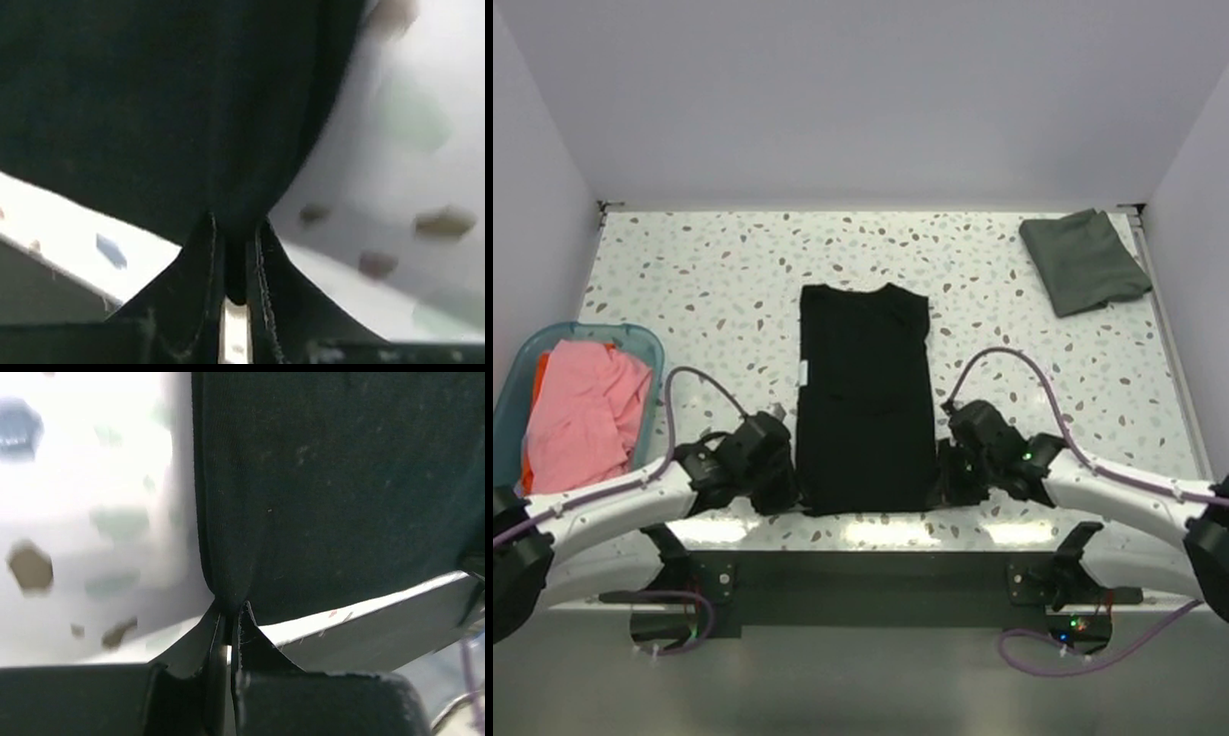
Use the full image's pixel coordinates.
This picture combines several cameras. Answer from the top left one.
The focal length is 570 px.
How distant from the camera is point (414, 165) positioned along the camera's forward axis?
4.98 inches

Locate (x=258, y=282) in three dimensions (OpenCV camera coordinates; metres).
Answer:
(0.003, 0.017, 0.096)

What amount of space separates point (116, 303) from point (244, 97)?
0.398 feet

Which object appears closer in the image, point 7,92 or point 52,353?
point 52,353

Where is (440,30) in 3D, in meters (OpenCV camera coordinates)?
(0.038, -0.029, 0.108)

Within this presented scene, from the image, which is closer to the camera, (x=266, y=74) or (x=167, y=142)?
(x=266, y=74)

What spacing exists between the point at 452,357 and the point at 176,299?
6.0cm

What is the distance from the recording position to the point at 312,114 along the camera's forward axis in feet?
0.427

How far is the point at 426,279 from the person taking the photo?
0.466 ft

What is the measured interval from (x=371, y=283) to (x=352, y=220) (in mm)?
20

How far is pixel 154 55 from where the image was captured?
0.461 ft

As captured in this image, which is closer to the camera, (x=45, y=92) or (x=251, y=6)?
(x=251, y=6)

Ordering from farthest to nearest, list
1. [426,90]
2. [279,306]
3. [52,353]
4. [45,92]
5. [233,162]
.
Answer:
1. [45,92]
2. [233,162]
3. [426,90]
4. [279,306]
5. [52,353]

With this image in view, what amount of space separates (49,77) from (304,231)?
0.084m

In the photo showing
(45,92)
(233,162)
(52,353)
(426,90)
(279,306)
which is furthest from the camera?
(45,92)

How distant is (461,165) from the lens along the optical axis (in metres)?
0.121

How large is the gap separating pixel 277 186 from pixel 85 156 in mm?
67

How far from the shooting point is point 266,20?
0.386 ft

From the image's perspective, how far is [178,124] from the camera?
14.8cm

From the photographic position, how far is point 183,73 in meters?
0.139

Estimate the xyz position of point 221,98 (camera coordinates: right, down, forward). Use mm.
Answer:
(-5, -19, 132)

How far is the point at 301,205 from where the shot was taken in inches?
5.85

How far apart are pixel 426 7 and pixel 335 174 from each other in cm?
4.6
